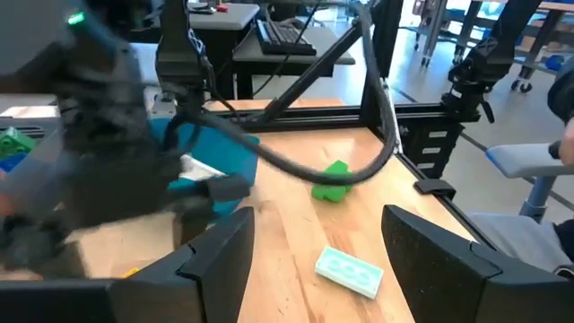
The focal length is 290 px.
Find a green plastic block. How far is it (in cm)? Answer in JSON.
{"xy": [16, 143], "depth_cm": 36.9}
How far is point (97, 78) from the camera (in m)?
0.163
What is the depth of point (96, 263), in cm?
30.3
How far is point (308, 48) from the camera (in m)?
0.818
